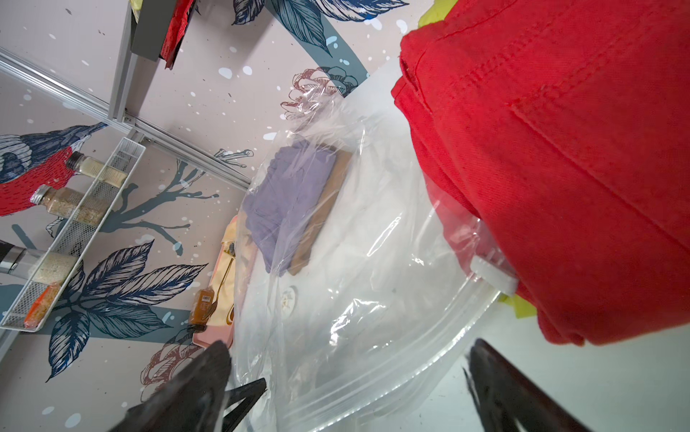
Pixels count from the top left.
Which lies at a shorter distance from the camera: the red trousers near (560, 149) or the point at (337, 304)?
The red trousers near (560, 149) is closer.
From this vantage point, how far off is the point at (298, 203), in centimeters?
The depth is 48.7 centimeters.
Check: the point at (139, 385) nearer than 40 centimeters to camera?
No
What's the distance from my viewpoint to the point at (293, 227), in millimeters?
I'd say 475 millimeters.
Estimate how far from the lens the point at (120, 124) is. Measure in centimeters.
That's 72.5 centimeters.
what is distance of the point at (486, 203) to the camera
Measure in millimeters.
About 153 millimeters from the camera.
